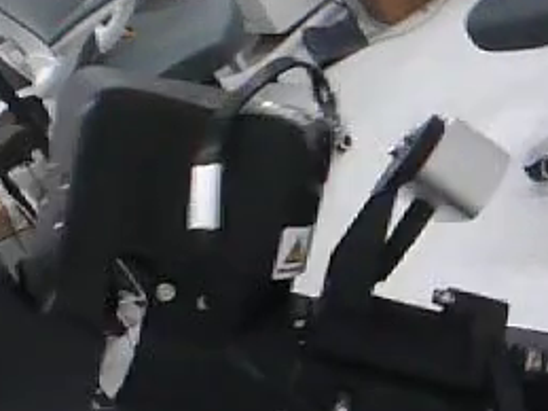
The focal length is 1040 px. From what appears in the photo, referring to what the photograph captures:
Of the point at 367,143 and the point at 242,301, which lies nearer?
the point at 242,301

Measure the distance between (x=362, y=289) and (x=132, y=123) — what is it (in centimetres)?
8.1

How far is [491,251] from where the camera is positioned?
2.090 metres

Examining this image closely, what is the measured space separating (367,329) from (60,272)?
0.287ft

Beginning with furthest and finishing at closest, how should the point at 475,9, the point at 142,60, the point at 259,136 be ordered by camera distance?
the point at 142,60 → the point at 475,9 → the point at 259,136

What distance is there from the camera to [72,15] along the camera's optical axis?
248.5 cm

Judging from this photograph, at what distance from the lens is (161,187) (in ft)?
0.936

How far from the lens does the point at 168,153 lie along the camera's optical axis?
0.284 metres

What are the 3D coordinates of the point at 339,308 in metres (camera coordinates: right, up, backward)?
(0.019, -0.029, -0.294)

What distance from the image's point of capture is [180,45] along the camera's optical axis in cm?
270.2

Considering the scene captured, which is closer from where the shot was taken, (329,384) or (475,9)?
(329,384)

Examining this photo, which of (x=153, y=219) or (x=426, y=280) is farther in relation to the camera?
(x=426, y=280)

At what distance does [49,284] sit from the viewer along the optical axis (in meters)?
0.293

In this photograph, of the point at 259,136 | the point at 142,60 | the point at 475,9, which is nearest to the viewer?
the point at 259,136

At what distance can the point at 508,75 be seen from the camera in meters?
2.712

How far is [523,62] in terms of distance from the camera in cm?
272.8

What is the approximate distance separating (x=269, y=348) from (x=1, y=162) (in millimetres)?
2011

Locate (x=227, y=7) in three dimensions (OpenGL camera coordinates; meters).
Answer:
(-0.124, 0.524, -2.794)

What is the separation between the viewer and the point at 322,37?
3.701 metres

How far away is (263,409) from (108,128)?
8.9cm

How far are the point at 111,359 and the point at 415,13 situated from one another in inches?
129.21

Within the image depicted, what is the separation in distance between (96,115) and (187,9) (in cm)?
278.1

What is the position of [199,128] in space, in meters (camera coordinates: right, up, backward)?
(-0.020, 0.021, -0.284)
